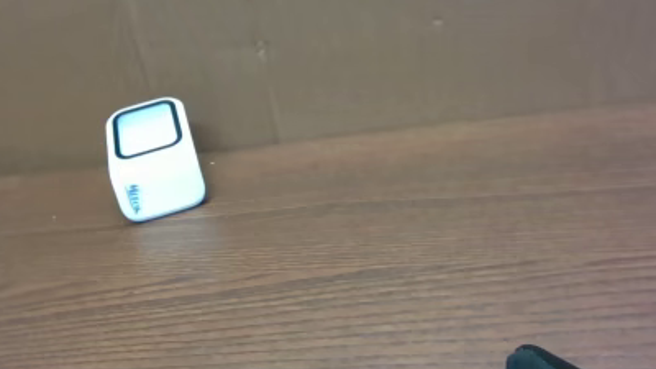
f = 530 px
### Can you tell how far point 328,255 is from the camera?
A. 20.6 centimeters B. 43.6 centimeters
B.

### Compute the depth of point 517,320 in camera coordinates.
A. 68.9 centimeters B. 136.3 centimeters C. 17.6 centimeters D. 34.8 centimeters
D.

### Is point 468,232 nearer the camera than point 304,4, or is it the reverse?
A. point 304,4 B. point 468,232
B.

